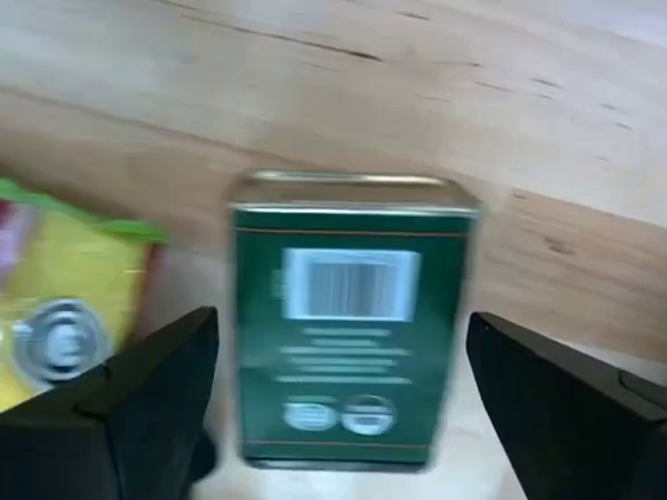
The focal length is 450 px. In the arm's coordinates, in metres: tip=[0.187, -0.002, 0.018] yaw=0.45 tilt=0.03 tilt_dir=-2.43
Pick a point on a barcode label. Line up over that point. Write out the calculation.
Barcode label: pixel (353, 285)
Spot straight below the gripper: (345, 317)
Offset right in the image ≈ 0.002 m
Offset up in the image ≈ 0.009 m
Image right, in the arm's axes = (cos(yaw), sin(yaw)) = (cos(0.45), sin(0.45)) = (0.900, 0.435)
Image up, in the arm's axes = (-sin(yaw), cos(yaw)) = (-0.435, 0.900)
Move = offset right × image right + offset up × image up = 0.002 × (0.900, 0.435) + 0.009 × (-0.435, 0.900) = (-0.002, 0.009) m
Goal = tip + move = (0.187, -0.002) + (-0.002, 0.009) = (0.185, 0.007) m
Length of the move = √((-0.002)² + 0.009²) = 0.009 m
Lined up to begin with (within 0.02 m)? 0.009 < 0.02, so yes
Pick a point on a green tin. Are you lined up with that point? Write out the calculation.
Green tin: pixel (353, 240)
Spot straight below the gripper: (345, 317)
Offset right in the image ≈ 0.001 m
Offset up in the image ≈ 0.021 m
Image right, in the arm's axes = (cos(yaw), sin(yaw)) = (cos(0.45), sin(0.45)) = (0.900, 0.435)
Image up, in the arm's axes = (-sin(yaw), cos(yaw)) = (-0.435, 0.900)
Move = offset right × image right + offset up × image up = 0.001 × (0.900, 0.435) + 0.021 × (-0.435, 0.900) = (-0.008, 0.019) m
Goal = tip + move = (0.187, -0.002) + (-0.008, 0.019) = (0.179, 0.017) m
Length of the move = √((-0.008)² + 0.019²) = 0.021 m
Lined up (within 0.02 m)? 0.021 ≥ 0.02, so no
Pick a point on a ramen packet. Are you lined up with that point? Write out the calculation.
Ramen packet: pixel (2, 275)
Spot straight below the gripper: (345, 317)
Offset right in the image ≈ -0.087 m
Offset up in the image ≈ 0.010 m
Image right, in the arm's axes = (cos(yaw), sin(yaw)) = (cos(0.45), sin(0.45)) = (0.900, 0.435)
Image up, in the arm's axes = (-sin(yaw), cos(yaw)) = (-0.435, 0.900)
Move = offset right × image right + offset up × image up = -0.087 × (0.900, 0.435) + 0.010 × (-0.435, 0.900) = (-0.083, -0.029) m
Goal = tip + move = (0.187, -0.002) + (-0.083, -0.029) = (0.104, -0.031) m
Length of the move = √((-0.083)² + (-0.029)²) = 0.088 m
Lined up (within 0.02 m)? 0.088 ≥ 0.02, so no
